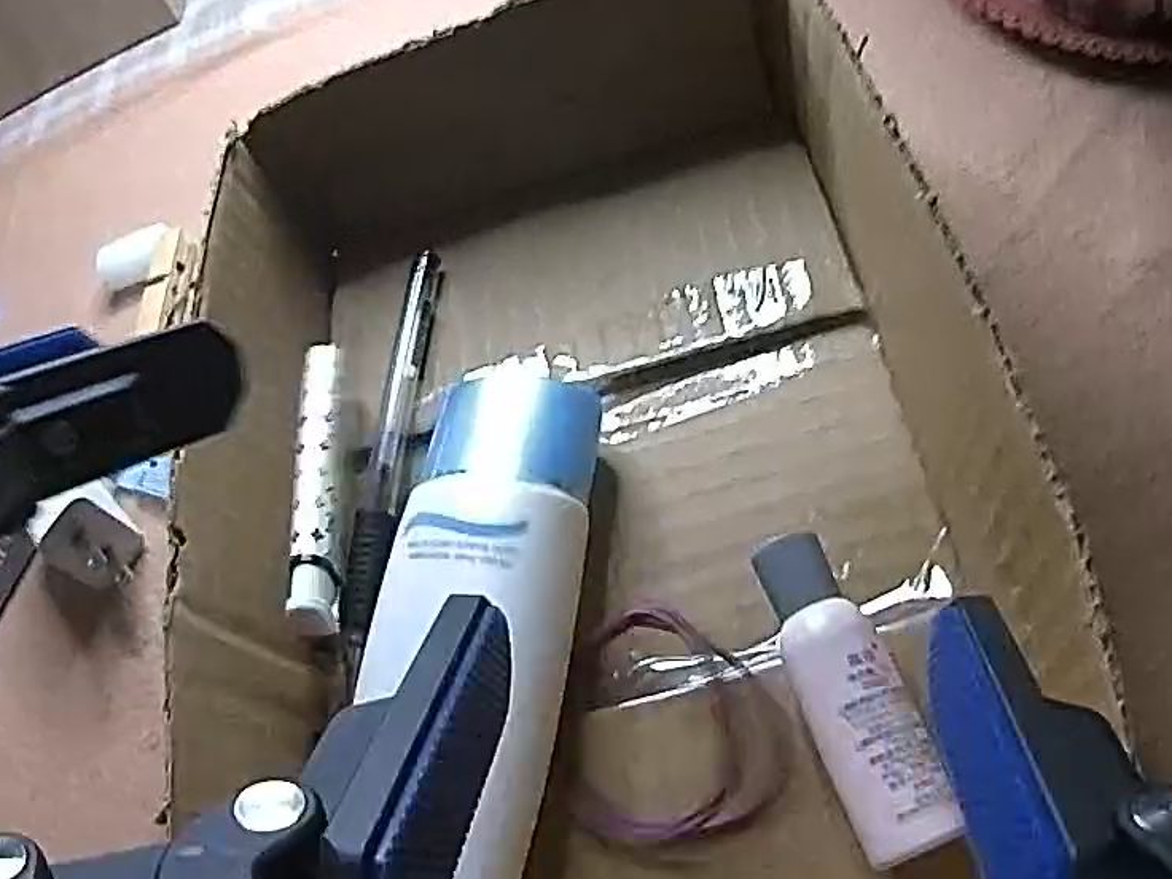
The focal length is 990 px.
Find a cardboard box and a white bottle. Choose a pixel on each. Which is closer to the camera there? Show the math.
Cardboard box: at (661, 183), depth ≈ 28.6 cm
White bottle: at (873, 744), depth ≈ 17.3 cm
Depths: 17.3 < 28.6
Closer to the camera: white bottle
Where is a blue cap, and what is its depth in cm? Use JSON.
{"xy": [511, 419], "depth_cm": 22.3}
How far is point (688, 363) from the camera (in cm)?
25.2
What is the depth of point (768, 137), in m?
0.286
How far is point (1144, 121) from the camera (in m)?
0.273
